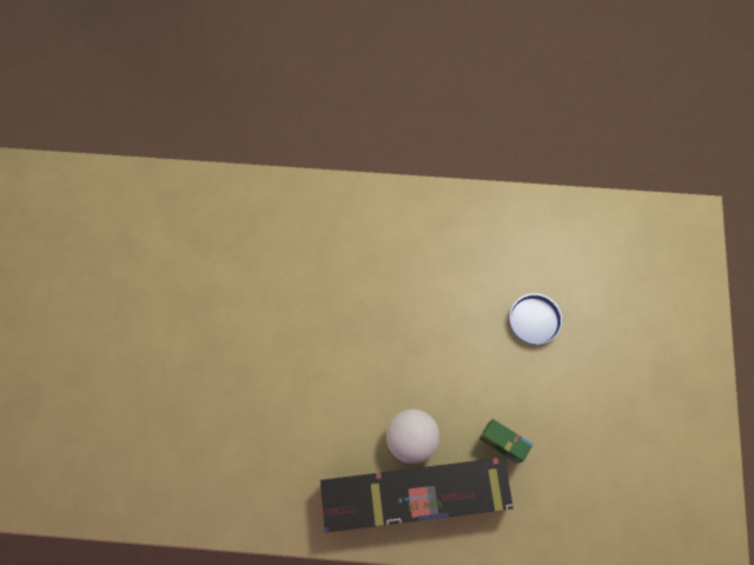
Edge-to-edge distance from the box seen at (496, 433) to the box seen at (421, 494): 0.9 cm
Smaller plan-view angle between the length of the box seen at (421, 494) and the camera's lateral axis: 7°
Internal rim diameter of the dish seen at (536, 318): 6.7 cm
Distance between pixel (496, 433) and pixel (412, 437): 10.7 cm
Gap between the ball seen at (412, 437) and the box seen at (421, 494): 0.6 cm
